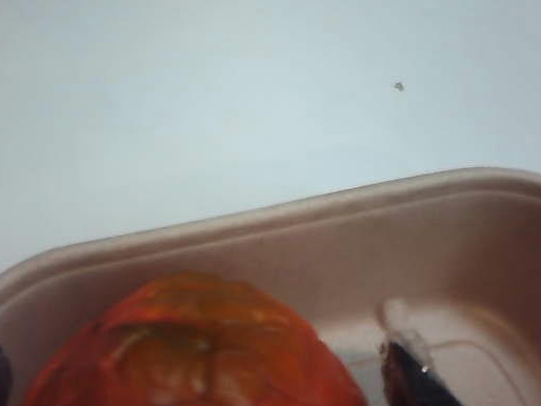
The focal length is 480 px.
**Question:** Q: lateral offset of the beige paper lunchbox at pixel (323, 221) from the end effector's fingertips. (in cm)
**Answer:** Estimate: 3.1 centimetres right.

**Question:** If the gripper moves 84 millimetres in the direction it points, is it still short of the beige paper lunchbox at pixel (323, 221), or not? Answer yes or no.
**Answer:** No

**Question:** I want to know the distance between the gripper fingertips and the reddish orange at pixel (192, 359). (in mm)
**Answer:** Something like 20 millimetres.

